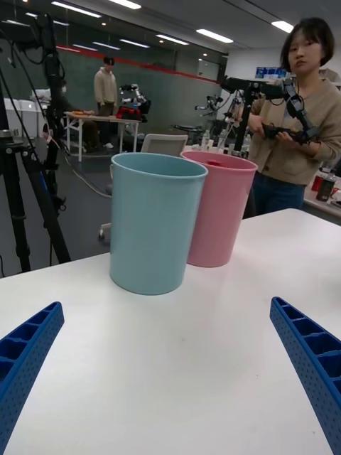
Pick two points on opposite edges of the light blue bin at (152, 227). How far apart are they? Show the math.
True size ~ 13.3 cm
Edge pixels: (112, 223), (194, 225)
Apparent size = sqrt((194 - 112)**2 + (225 - 223)**2) = 82 px
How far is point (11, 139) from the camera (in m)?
0.631
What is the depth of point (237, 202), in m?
0.530
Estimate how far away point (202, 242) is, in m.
0.562
